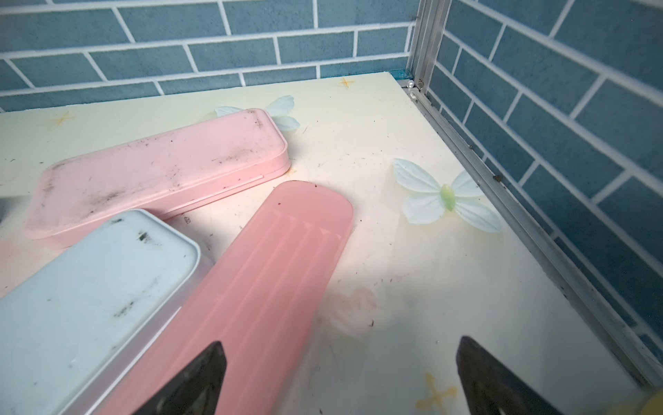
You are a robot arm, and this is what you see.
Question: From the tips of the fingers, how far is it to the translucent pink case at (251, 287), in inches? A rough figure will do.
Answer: That's about 4 inches.

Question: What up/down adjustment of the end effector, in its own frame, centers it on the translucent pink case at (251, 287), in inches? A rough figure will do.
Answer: Go 1 inch down.

